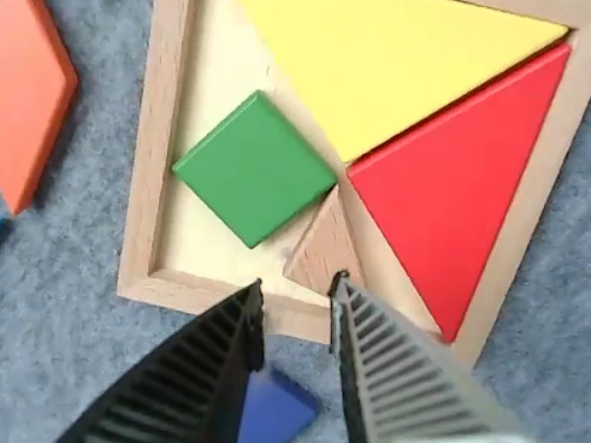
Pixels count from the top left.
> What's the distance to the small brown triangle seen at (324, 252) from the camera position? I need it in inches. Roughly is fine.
6
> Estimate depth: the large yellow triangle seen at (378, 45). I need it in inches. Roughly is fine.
6
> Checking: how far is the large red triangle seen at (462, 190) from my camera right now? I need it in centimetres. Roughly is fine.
16
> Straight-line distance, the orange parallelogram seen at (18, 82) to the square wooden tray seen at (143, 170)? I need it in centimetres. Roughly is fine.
4
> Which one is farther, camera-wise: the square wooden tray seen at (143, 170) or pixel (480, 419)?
square wooden tray seen at (143, 170)
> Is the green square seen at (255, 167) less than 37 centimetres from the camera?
Yes.
